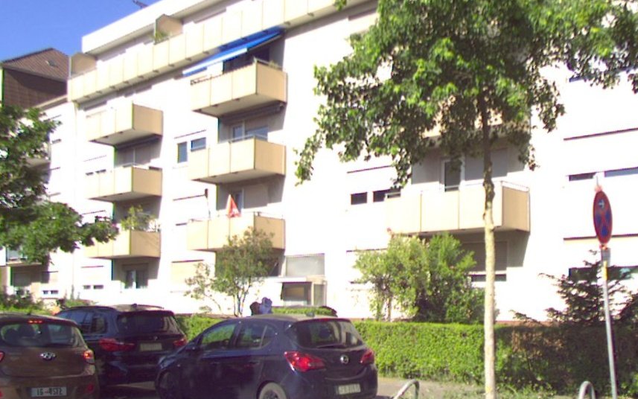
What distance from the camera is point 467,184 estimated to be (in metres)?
22.6

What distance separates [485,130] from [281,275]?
19.2 meters

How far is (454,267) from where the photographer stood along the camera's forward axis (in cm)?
2014

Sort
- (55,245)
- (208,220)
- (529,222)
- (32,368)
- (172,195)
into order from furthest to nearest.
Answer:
1. (172,195)
2. (208,220)
3. (529,222)
4. (55,245)
5. (32,368)

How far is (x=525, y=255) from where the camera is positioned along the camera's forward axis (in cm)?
2084

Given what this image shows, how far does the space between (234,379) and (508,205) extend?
11978 millimetres

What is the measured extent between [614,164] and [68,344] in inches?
590

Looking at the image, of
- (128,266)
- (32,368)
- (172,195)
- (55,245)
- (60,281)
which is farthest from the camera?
(60,281)

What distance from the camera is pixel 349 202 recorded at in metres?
26.2

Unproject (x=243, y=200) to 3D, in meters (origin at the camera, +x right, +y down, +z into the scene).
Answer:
(-3.00, 0.08, 30.24)

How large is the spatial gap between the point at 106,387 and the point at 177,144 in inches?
979

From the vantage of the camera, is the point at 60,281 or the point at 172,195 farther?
the point at 60,281

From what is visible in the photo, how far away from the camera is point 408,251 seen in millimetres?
18513

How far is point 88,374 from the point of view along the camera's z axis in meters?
9.67

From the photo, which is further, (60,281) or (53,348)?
(60,281)

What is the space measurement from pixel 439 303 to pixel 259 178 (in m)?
11.4

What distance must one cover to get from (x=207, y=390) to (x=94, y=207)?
29.4 m

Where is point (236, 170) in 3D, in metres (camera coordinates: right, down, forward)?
(-3.04, -0.99, 28.08)

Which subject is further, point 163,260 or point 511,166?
point 163,260

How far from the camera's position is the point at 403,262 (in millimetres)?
18070

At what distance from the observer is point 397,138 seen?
32.7 ft

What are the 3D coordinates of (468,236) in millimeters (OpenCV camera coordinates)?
(4526, 1083, 22235)

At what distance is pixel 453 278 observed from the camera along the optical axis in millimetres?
19887
